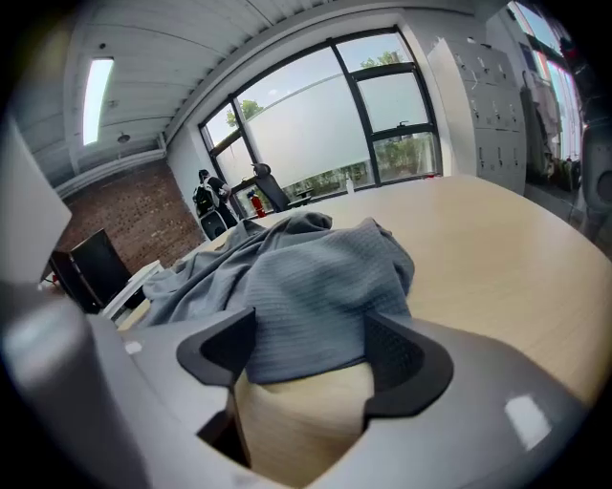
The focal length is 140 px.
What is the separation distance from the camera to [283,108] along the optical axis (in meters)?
1.54

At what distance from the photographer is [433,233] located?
16.9 cm

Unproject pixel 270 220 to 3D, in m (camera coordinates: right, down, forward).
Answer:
(-0.157, -0.079, 0.529)

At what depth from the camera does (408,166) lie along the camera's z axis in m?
1.57

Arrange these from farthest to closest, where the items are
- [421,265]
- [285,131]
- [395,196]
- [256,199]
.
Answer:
[256,199] → [285,131] → [395,196] → [421,265]

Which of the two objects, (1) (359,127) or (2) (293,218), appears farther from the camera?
(1) (359,127)

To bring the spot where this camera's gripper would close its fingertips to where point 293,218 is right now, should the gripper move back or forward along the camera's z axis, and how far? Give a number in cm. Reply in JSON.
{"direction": "forward", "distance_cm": 4.7}

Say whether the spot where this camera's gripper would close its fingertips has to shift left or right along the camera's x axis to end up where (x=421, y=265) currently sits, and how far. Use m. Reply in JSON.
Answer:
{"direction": "right", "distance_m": 0.128}

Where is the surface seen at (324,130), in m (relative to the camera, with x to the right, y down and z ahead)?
(0.170, -1.454, 1.611)

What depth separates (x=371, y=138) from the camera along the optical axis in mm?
1487

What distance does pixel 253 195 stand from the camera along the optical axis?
2076mm

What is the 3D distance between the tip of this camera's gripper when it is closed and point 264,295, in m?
0.03

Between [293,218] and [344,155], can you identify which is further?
[344,155]

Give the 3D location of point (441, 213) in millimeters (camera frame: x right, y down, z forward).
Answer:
(227, -48, 199)

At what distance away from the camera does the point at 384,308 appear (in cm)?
7.9

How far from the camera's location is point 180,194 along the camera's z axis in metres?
2.38

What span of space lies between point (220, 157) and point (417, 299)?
10.128ft

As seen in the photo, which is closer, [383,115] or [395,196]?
[395,196]

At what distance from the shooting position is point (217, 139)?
1.98m

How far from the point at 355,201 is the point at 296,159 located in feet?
6.19

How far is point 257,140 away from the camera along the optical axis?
187.3 cm

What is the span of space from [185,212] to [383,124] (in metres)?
3.88

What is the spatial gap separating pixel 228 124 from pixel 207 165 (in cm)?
79.7

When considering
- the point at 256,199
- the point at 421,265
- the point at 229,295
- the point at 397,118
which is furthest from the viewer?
the point at 256,199

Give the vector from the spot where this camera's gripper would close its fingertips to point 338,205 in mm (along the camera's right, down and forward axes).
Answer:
(87, -156, 303)

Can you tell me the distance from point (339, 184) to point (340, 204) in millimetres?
1762

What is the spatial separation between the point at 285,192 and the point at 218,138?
63.66 inches
